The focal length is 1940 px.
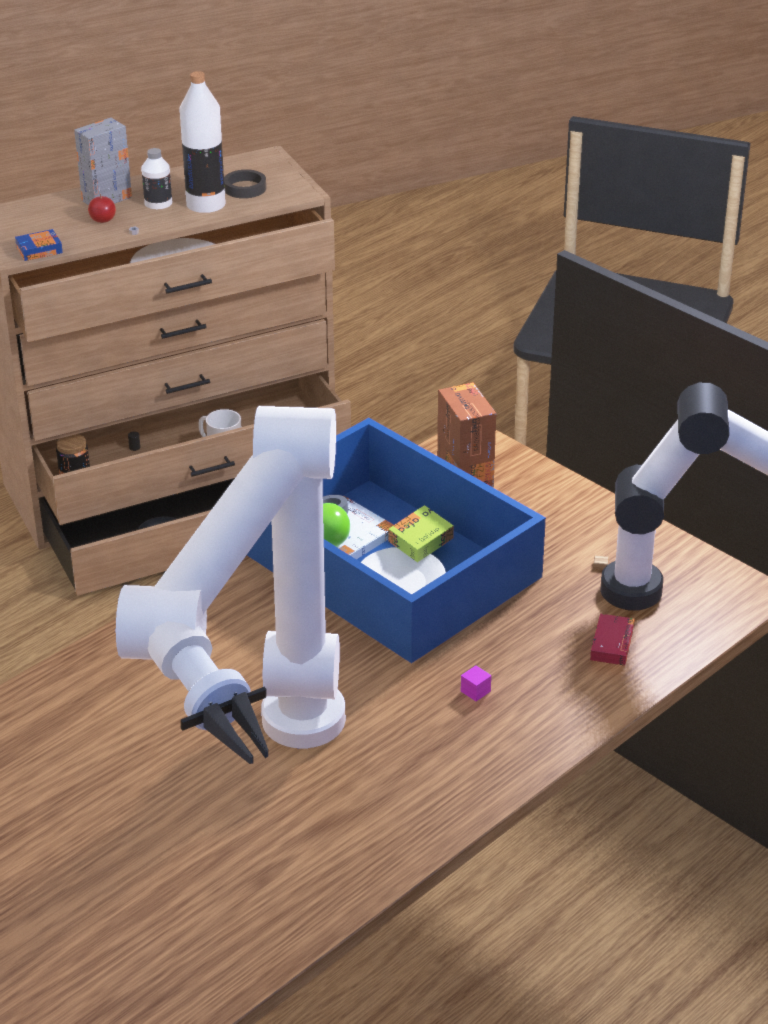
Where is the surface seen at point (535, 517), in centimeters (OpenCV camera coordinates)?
(23.9, 0.9, 305.2)

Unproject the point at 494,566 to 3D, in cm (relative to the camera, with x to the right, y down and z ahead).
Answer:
(17.1, 8.5, 300.6)

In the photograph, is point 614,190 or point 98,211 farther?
point 614,190

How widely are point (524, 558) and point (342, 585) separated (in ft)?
0.97

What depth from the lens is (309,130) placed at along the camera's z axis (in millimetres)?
5767

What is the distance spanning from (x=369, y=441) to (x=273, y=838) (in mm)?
853

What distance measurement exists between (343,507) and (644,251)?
9.065 ft

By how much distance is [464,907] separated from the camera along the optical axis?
3.67 m

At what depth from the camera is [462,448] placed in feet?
10.57

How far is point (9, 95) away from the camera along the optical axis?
5.30 metres

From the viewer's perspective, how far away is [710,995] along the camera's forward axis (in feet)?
11.49

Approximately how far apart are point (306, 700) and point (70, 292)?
1653 mm

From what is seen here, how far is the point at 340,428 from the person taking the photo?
458.0 cm

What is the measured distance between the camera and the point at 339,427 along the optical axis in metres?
4.58

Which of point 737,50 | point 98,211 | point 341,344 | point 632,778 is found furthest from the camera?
point 737,50

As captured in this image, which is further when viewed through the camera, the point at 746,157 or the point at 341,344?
the point at 341,344

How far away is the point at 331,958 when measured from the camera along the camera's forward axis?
251.2cm
